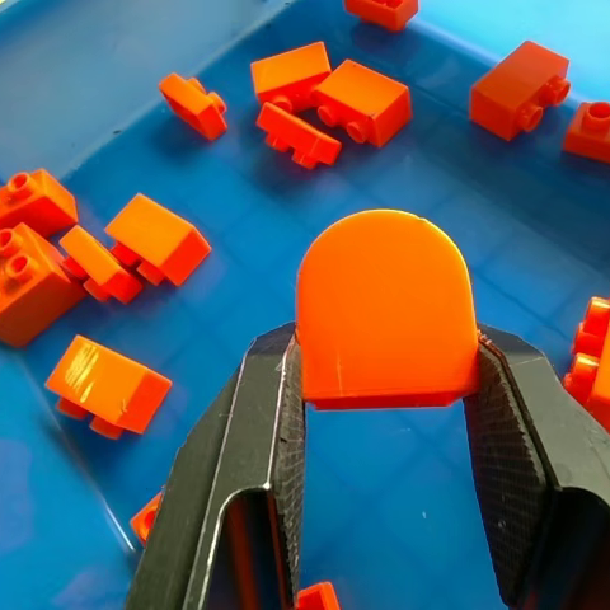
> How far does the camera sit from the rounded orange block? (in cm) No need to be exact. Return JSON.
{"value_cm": 9}
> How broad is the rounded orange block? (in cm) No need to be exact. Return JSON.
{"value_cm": 3}
